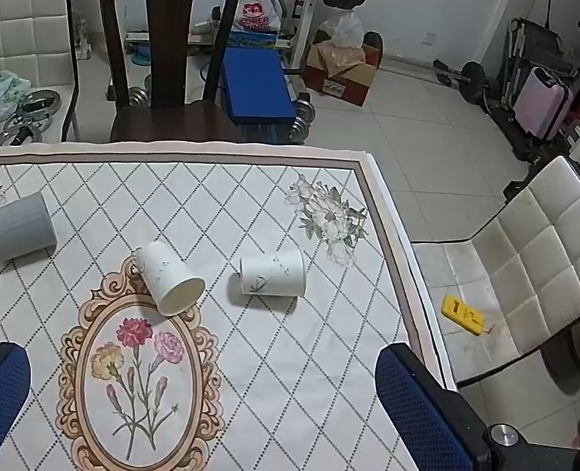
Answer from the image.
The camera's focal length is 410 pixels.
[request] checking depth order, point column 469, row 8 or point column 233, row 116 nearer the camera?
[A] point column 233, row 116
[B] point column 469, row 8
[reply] A
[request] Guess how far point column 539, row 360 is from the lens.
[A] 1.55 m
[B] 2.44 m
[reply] A
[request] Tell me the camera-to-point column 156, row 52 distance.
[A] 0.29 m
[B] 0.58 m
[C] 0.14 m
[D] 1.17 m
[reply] D
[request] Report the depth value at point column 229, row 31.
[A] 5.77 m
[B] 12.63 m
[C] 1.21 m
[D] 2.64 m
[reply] C
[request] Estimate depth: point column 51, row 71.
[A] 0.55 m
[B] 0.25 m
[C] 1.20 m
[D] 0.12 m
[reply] C
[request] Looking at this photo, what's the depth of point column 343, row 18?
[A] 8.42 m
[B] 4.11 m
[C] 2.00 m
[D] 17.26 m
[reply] C
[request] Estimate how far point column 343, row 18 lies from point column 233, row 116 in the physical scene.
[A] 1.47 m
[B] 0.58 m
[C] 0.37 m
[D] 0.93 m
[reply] D
